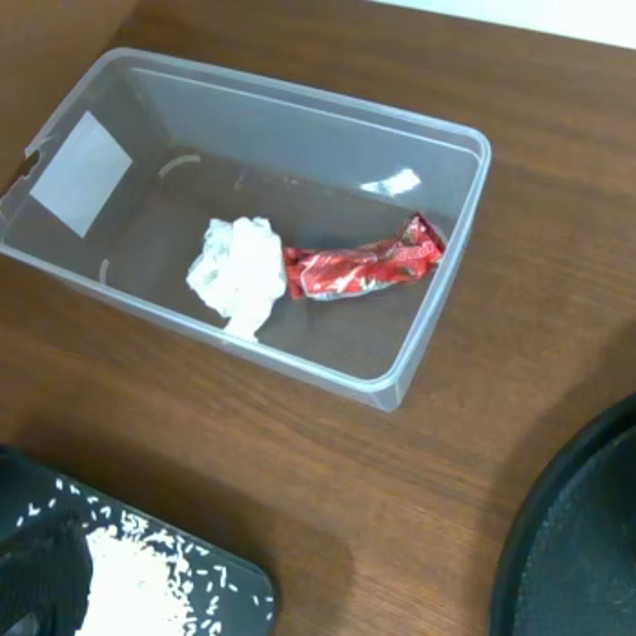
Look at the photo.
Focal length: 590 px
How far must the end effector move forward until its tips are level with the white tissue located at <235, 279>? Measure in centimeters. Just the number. 33.3
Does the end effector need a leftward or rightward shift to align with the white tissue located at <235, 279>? left
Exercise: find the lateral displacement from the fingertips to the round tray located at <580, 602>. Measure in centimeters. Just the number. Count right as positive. 12.0
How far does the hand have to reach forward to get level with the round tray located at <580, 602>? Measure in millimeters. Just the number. 175
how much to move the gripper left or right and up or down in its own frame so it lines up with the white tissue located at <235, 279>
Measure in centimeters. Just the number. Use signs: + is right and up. (-10.6, -8.5)
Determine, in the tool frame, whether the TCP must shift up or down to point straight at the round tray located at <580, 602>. down
